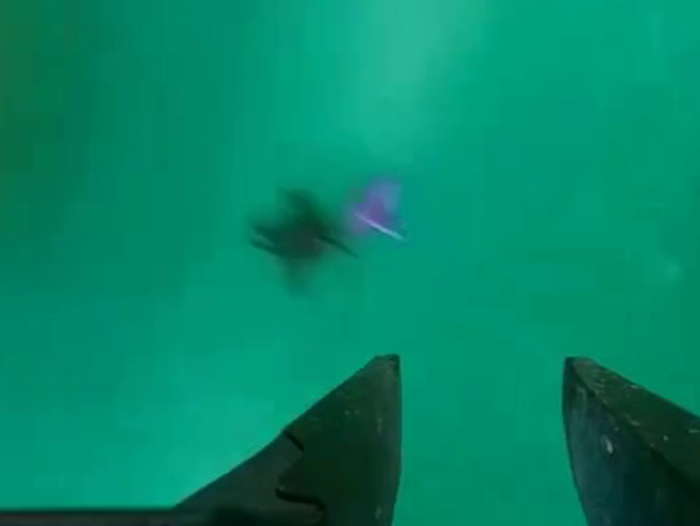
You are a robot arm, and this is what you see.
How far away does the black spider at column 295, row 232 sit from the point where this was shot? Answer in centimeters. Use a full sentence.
The black spider at column 295, row 232 appears at a camera distance of 20.7 centimeters.
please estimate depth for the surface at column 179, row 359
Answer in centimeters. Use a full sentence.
The surface at column 179, row 359 lies at roughly 21.1 centimeters from the camera.
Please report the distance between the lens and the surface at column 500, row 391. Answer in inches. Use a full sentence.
From where the picture was taken, the surface at column 500, row 391 is about 9.4 inches away.
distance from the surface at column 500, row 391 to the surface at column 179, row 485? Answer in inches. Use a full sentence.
The estimated distance from the surface at column 179, row 485 to the surface at column 500, row 391 is 4.9 inches.
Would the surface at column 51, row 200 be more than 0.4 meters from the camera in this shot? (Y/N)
N
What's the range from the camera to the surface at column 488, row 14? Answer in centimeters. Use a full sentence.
The surface at column 488, row 14 sits 19.9 centimeters from the camera.
